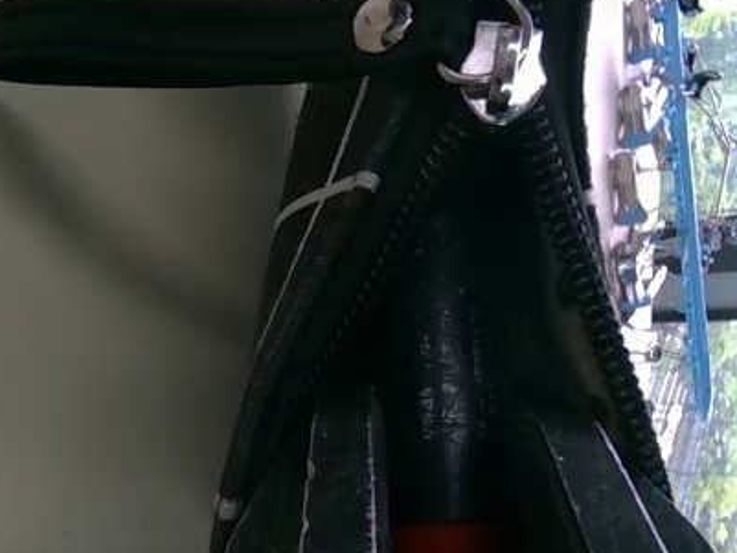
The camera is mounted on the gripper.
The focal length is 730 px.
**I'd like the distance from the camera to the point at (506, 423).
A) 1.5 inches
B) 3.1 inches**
B)

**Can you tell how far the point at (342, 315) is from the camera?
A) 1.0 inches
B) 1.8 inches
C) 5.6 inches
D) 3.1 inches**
D)

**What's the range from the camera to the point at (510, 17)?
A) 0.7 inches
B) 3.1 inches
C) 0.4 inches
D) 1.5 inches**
B)

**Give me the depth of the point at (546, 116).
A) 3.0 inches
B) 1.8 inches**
A)

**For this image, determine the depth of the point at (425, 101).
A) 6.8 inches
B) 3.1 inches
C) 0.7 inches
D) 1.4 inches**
B)

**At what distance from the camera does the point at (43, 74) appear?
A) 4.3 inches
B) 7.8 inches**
A)

